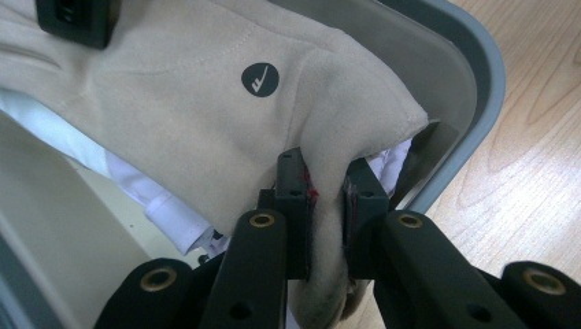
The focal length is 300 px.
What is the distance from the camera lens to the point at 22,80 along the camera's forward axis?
0.387ft

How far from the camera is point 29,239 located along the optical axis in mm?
138

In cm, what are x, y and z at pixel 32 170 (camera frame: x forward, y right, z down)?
(18.3, -16.1, 0.4)

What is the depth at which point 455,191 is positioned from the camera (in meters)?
0.174

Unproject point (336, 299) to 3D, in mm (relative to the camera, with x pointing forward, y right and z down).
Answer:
(83, 13, 37)

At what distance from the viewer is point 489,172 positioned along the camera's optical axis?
0.174 metres

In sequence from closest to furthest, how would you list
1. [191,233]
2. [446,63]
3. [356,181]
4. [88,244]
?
[356,181], [191,233], [446,63], [88,244]

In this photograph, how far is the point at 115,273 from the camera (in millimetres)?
159

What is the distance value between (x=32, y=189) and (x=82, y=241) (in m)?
0.043

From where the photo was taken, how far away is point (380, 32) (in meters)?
0.133

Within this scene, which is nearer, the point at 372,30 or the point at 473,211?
the point at 372,30

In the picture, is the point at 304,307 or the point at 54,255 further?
the point at 54,255

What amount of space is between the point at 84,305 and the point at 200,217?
0.075 meters

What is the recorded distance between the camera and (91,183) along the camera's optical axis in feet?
0.718

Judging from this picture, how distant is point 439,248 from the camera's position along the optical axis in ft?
0.200

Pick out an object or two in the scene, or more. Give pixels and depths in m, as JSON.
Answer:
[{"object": "garment", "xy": [191, 117], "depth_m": 0.114}, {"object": "small round black logo", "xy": [261, 80], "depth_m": 0.117}]

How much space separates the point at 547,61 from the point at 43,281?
297 millimetres

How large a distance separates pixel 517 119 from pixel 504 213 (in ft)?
0.193
